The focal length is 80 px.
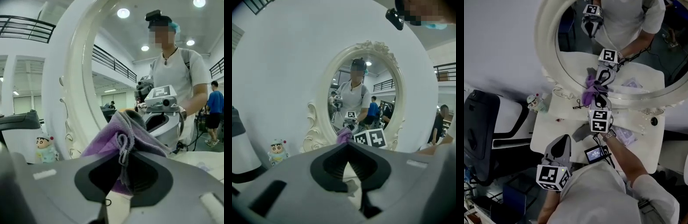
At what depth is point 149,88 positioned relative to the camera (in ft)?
1.174

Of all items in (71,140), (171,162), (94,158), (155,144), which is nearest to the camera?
(171,162)

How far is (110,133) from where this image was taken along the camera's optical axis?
11.1cm

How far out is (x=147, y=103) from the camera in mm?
204

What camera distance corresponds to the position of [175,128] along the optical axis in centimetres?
11.1

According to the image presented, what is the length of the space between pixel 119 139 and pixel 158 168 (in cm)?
6.1

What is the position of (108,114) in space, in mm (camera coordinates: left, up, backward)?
(38, -31, -876)

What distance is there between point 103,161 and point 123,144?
3.8cm

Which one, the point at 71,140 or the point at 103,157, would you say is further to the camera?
the point at 71,140

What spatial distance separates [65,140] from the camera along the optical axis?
10.00 inches

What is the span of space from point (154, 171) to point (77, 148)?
0.201 metres

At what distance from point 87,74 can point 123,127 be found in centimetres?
17.3

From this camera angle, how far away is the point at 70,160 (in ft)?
0.228

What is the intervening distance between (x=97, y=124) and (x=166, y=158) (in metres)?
0.146

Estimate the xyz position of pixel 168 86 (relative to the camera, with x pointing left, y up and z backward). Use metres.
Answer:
(-0.163, 0.075, -0.177)

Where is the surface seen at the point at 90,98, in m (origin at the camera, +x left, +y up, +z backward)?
(0.053, 0.033, -0.188)

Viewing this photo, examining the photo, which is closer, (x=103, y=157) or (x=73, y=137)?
(x=103, y=157)

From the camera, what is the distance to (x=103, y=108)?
91.4 centimetres

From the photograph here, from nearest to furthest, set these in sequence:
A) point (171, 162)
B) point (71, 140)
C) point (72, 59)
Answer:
point (171, 162), point (72, 59), point (71, 140)

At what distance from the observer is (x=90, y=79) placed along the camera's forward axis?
0.647 feet

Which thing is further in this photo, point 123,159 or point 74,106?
point 74,106

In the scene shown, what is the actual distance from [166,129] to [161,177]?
9.6cm

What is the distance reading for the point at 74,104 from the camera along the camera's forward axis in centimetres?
17.5
